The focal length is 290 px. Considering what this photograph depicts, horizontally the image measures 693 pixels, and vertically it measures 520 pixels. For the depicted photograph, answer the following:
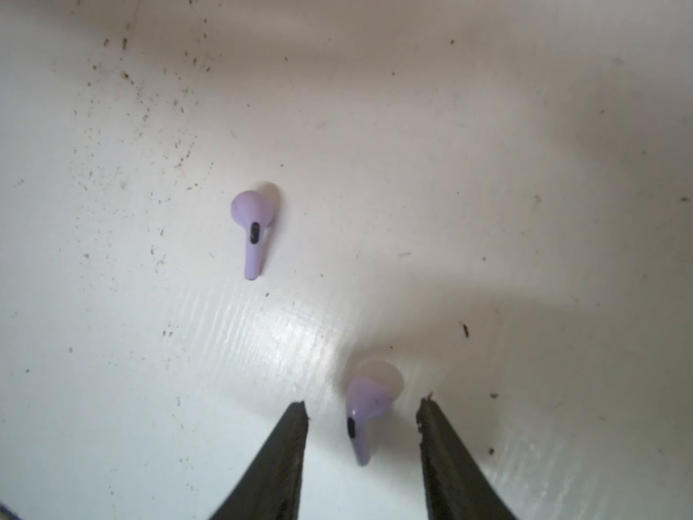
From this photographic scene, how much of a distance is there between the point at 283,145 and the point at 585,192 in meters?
0.110

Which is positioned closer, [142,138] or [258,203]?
[258,203]

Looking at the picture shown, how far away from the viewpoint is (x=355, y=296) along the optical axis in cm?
11.4

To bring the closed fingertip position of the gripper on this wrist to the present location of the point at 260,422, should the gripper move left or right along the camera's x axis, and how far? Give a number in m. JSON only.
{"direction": "left", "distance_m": 0.040}

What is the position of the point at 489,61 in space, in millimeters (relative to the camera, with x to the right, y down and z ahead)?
(51, -66, 99)

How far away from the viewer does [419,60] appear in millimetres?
104

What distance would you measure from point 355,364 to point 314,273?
1.46 inches

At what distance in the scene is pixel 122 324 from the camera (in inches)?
5.51

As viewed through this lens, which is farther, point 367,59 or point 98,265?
point 98,265

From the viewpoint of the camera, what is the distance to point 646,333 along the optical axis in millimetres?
91

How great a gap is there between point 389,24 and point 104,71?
13.2cm

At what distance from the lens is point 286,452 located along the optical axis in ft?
0.242

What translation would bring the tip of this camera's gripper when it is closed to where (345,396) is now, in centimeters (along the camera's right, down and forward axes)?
(-0.4, 0.2, 2.1)

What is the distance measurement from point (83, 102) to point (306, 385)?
6.31 inches

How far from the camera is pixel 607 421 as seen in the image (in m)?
0.095

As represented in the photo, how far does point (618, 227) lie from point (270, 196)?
12.5 cm

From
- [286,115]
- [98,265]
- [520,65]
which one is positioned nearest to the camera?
[520,65]

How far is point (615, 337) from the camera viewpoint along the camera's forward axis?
93mm

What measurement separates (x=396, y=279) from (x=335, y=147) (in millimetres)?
53

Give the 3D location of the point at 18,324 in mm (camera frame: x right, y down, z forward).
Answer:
(-163, 30, 156)

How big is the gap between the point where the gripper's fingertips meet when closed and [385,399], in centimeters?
1.8

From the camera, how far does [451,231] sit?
0.341ft

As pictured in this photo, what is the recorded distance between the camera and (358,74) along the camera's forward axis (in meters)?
0.110

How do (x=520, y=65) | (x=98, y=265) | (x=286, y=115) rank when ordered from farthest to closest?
1. (x=98, y=265)
2. (x=286, y=115)
3. (x=520, y=65)

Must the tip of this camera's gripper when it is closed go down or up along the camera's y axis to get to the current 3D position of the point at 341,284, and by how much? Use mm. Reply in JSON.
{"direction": "up", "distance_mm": 39}

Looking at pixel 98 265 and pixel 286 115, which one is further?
pixel 98 265

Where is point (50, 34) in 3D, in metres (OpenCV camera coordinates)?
(-0.143, -0.102, 0.147)
